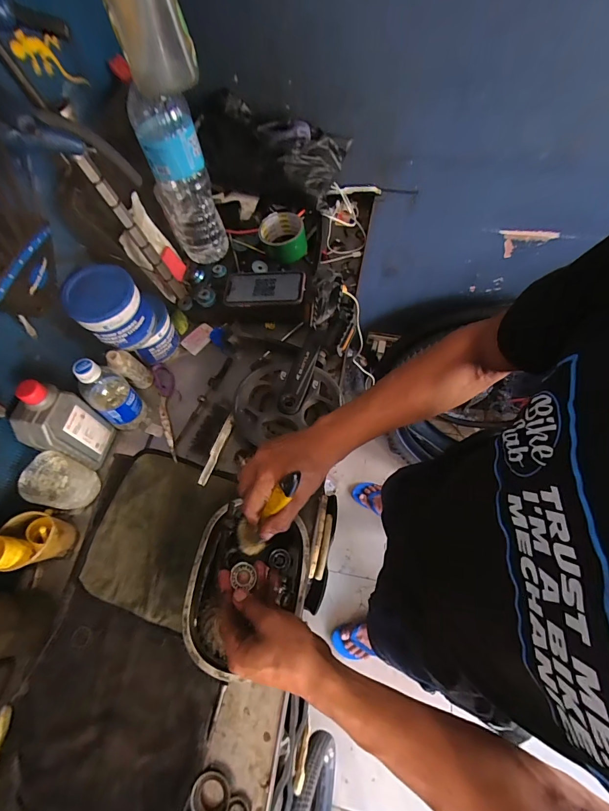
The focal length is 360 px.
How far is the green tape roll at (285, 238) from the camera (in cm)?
70.9
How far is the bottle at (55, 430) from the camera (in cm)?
54.0
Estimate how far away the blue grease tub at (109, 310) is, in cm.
57.0
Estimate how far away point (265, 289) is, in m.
0.682
